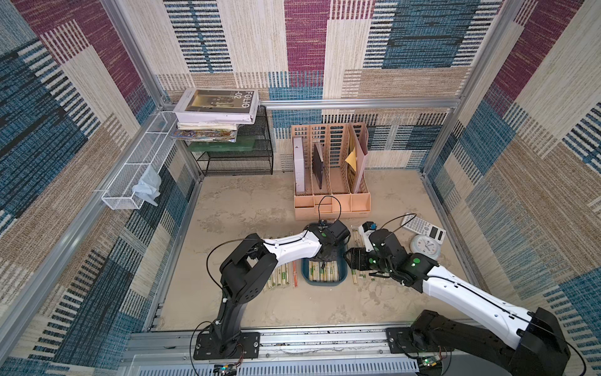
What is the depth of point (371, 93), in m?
0.95
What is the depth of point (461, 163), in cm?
99.5
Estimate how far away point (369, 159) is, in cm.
123.5
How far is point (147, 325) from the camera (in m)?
0.84
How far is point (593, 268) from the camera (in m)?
0.55
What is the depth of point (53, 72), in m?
0.55
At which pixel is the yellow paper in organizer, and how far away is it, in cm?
(351, 159), 90.3 cm
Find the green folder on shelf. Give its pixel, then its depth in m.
(239, 145), 0.964 m
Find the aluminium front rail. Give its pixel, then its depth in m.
(343, 344), 0.766 m
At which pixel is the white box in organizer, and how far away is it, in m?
(298, 143), 1.058 m
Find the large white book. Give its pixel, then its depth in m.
(222, 106), 0.850 m
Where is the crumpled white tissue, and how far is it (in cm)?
(147, 189), 67.3 cm
